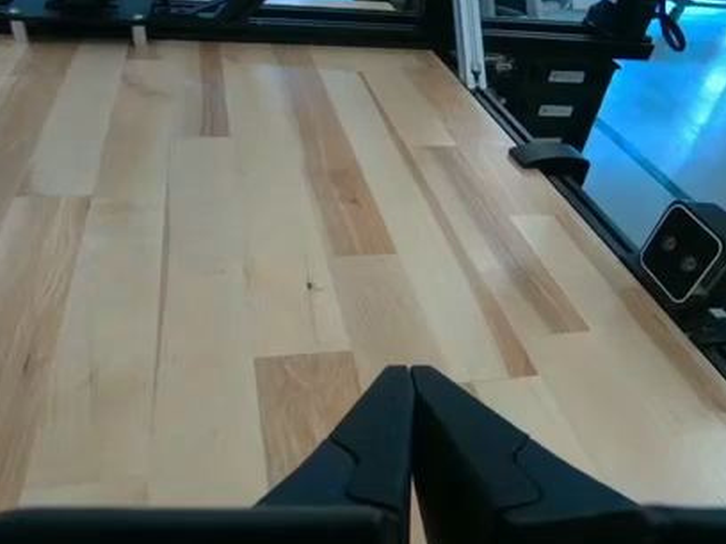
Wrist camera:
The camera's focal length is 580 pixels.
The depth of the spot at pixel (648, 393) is 29.5 centimetres.
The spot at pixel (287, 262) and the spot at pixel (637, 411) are 20.8 centimetres apart.
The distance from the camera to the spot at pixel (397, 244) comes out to 37.6 centimetres.
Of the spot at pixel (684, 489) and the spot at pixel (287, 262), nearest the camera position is the spot at pixel (684, 489).
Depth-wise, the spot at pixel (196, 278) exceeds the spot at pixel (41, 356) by 5.7 centimetres.
